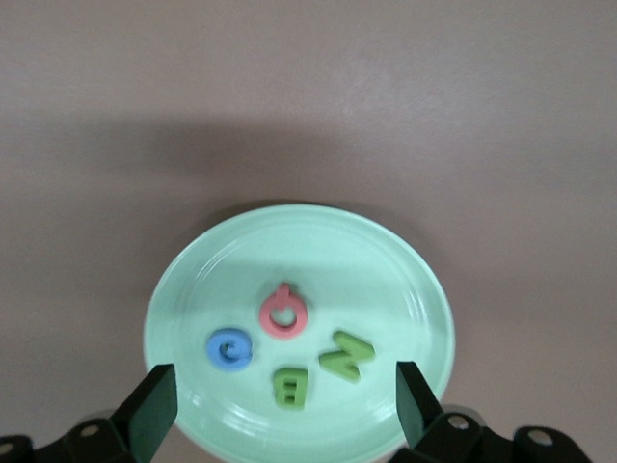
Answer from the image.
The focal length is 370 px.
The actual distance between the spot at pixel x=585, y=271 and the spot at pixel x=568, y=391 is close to 10 centimeters.
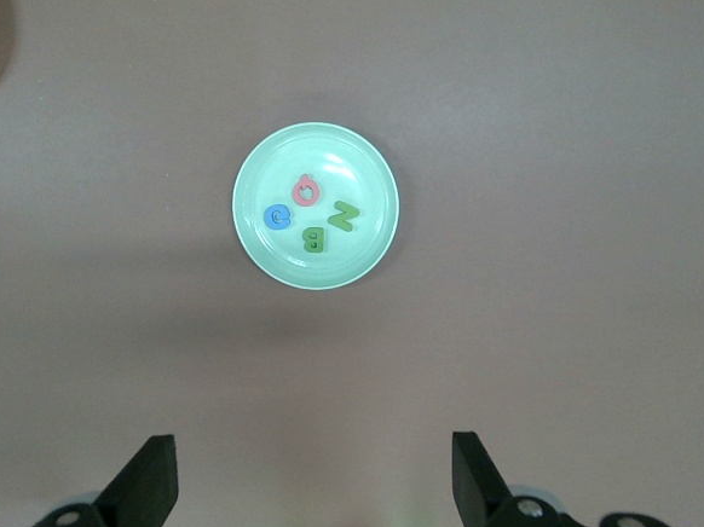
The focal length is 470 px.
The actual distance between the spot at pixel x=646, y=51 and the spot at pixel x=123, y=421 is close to 81 centimeters.
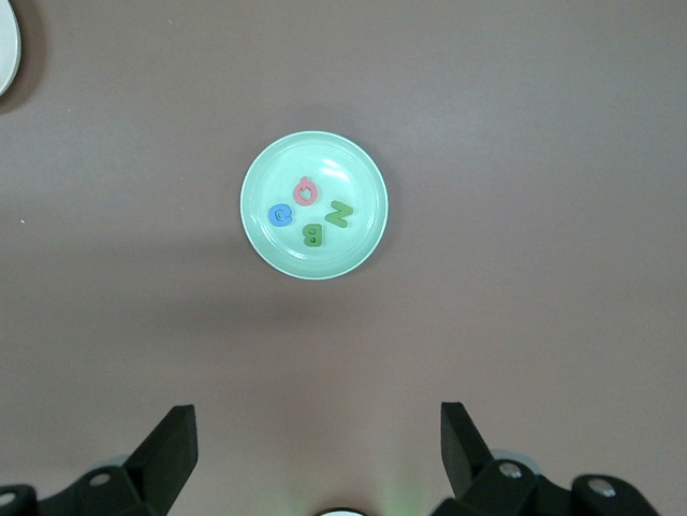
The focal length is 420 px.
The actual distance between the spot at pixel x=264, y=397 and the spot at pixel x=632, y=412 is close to 56 centimeters.
